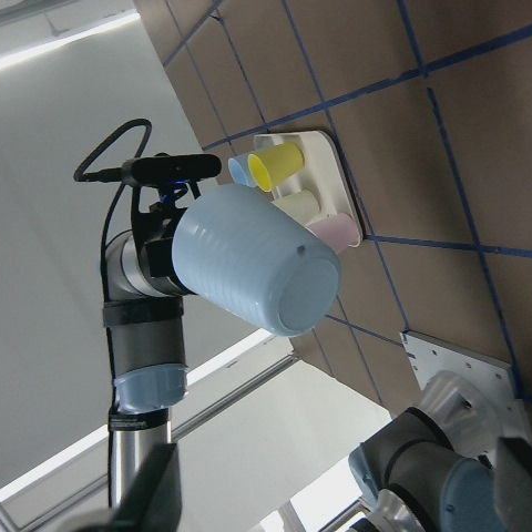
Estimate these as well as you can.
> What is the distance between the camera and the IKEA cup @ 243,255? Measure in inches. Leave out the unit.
13.3
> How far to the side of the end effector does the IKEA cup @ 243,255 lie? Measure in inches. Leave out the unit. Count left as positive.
1.9
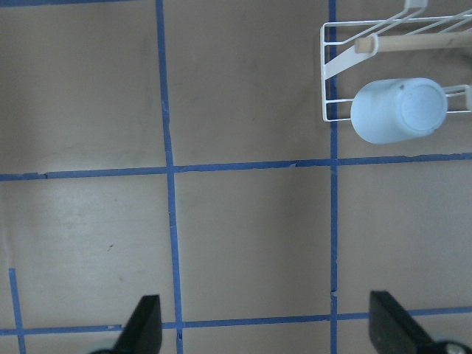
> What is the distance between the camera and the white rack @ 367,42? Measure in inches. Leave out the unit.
12.1
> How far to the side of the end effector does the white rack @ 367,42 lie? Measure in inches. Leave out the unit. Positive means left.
-4.1
